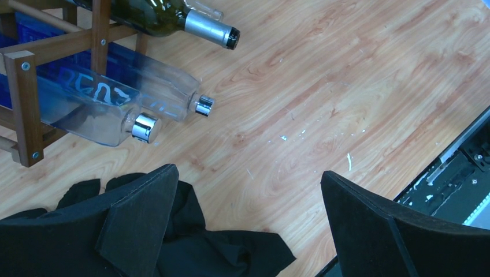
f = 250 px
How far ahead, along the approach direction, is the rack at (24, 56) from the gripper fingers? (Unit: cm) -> 10.6 cm
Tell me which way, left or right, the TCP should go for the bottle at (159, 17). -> left
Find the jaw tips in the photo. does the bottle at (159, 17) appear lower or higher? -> higher
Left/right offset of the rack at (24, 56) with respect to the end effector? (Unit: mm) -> 194 mm left
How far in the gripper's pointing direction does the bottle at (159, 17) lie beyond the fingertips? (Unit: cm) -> 23.3 cm
